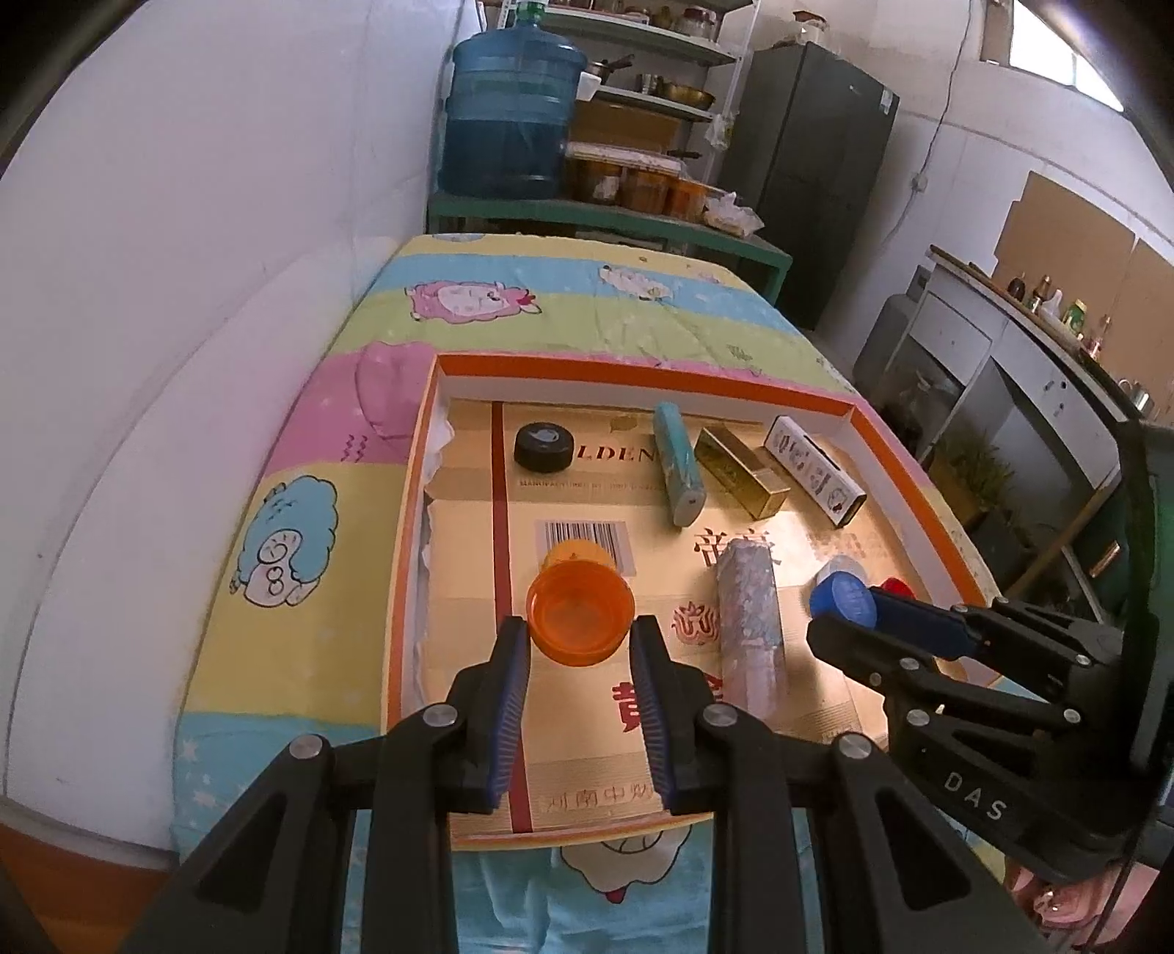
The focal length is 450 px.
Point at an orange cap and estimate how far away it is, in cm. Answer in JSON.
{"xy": [580, 607], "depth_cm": 12.8}
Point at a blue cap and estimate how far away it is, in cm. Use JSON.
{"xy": [841, 594], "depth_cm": 15.3}
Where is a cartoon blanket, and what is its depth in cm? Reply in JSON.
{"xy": [291, 654], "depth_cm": 13.9}
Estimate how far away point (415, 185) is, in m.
0.54
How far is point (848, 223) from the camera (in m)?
1.53
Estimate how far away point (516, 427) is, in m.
0.24
